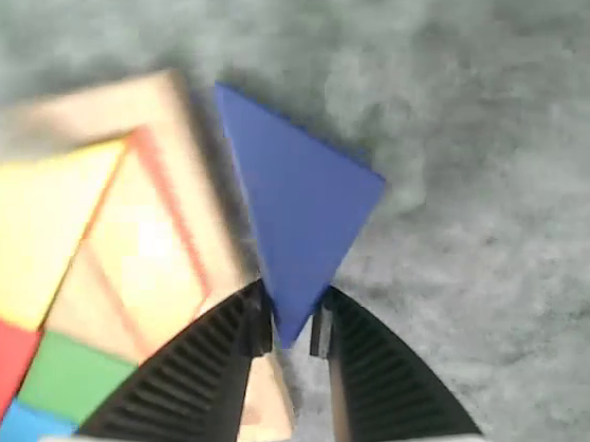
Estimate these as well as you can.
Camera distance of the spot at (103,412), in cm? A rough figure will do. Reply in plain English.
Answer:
By my estimate, the spot at (103,412) is 8 centimeters from the camera.
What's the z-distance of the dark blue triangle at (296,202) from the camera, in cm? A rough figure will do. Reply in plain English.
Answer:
The dark blue triangle at (296,202) appears at a camera distance of 11 centimeters.
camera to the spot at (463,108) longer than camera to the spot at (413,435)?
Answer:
Yes.
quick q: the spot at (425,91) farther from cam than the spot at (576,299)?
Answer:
No.
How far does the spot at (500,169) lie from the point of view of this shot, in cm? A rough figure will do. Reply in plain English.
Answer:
The spot at (500,169) sits 12 centimeters from the camera.
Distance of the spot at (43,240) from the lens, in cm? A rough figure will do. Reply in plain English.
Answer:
The estimated depth of the spot at (43,240) from the camera is 13 centimeters.
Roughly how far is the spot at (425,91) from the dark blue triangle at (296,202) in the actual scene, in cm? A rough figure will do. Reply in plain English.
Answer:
The direct distance between the spot at (425,91) and the dark blue triangle at (296,202) works out to 4 centimeters.
